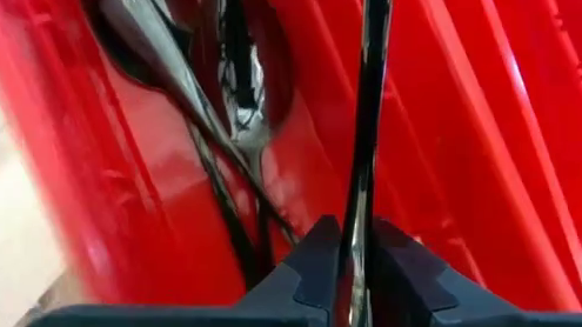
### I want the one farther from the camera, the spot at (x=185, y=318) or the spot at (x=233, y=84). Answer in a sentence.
Given the spot at (x=185, y=318) and the spot at (x=233, y=84), the farther one from the lens is the spot at (x=233, y=84).

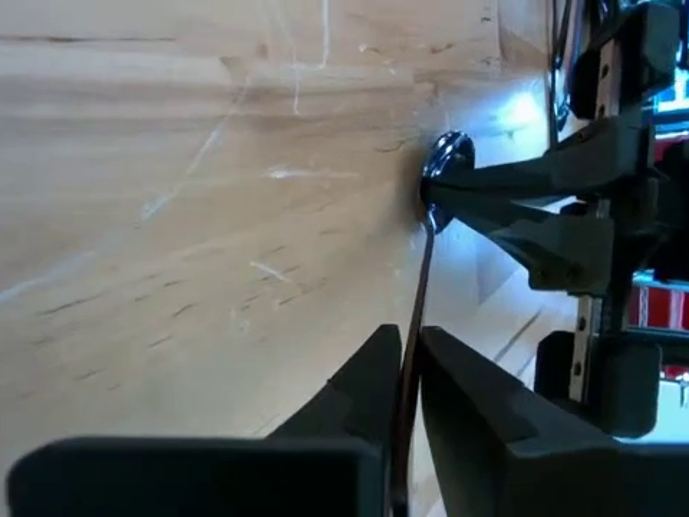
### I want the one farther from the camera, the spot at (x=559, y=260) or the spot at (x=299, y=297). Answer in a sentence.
Given the spot at (x=559, y=260) and the spot at (x=299, y=297), the farther one from the lens is the spot at (x=559, y=260).

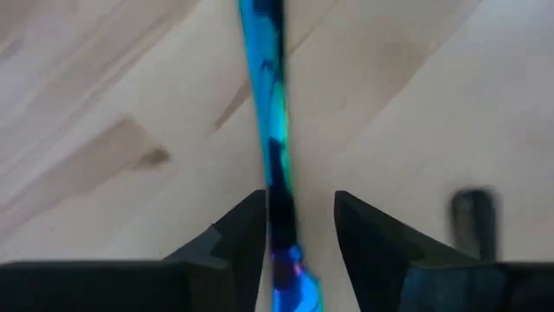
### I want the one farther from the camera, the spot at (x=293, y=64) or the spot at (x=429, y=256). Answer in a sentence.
Given the spot at (x=293, y=64) and the spot at (x=429, y=256), the farther one from the lens is the spot at (x=293, y=64).

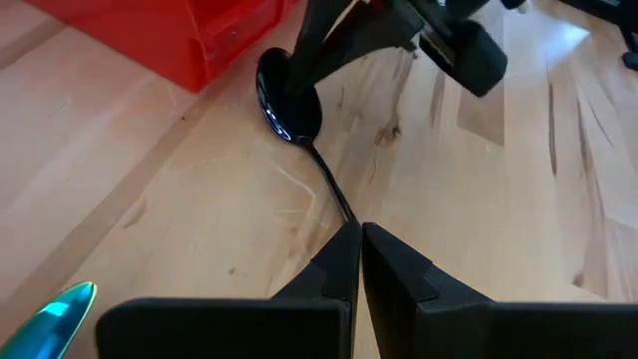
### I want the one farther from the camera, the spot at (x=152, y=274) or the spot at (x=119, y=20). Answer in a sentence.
Given the spot at (x=152, y=274) and the spot at (x=119, y=20), the farther one from the lens is the spot at (x=119, y=20).

